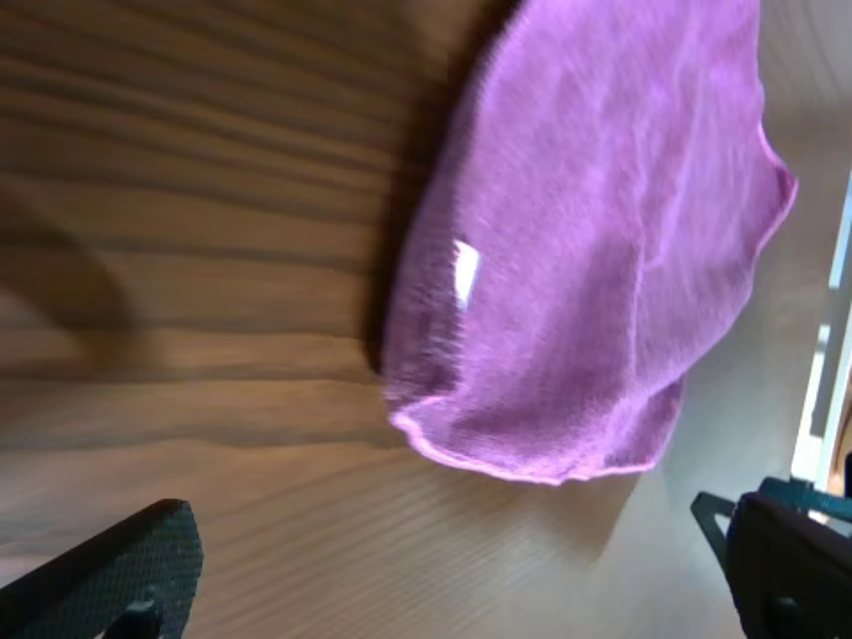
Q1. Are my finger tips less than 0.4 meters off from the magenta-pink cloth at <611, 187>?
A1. Yes.

